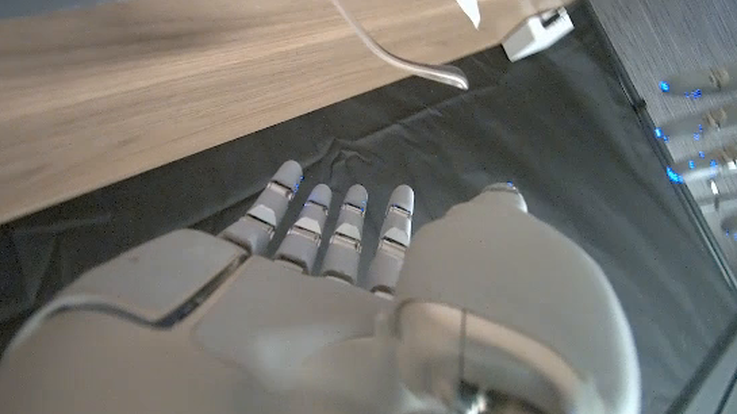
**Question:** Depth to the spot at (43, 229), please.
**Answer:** Approximately 33.9 cm

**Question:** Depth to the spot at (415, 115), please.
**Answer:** Approximately 53.4 cm

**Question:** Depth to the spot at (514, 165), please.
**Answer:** Approximately 59.0 cm

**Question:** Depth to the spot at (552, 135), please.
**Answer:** Approximately 63.6 cm

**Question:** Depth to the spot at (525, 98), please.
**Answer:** Approximately 62.9 cm

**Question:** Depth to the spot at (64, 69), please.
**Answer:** Approximately 19.7 cm

